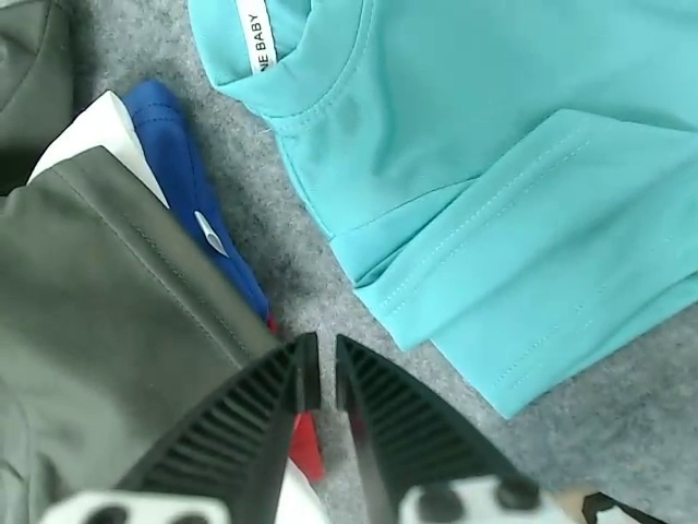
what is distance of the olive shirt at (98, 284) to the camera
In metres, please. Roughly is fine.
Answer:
Roughly 0.16 m.
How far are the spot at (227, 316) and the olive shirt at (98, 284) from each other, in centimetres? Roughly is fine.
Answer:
approx 4 cm
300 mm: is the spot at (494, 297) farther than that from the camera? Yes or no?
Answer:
No.
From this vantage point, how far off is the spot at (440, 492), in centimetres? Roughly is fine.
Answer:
Approximately 8 cm.
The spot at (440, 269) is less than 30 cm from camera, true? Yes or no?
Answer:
Yes.
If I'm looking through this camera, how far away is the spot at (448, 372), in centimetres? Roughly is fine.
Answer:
Roughly 22 cm.
